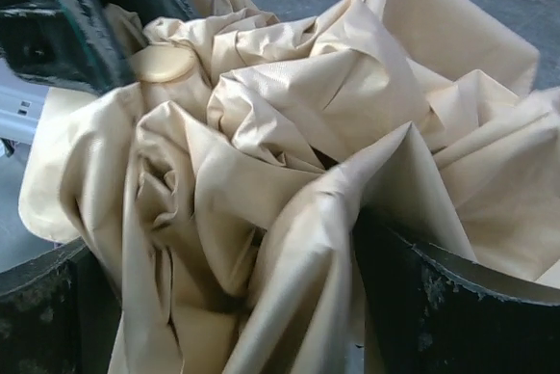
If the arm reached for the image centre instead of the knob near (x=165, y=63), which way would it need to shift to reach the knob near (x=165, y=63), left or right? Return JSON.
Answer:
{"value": "left"}
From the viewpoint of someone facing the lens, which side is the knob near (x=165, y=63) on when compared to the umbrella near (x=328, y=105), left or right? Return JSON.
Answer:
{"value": "right"}
